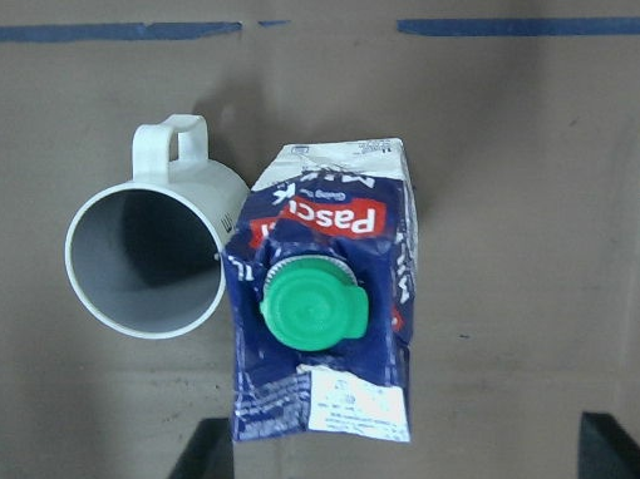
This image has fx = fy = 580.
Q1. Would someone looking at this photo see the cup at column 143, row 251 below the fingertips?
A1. no

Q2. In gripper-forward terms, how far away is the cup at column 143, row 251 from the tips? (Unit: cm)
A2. 19.9

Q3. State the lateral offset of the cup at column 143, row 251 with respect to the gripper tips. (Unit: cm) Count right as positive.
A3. -14.5

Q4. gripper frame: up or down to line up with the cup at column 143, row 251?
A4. up

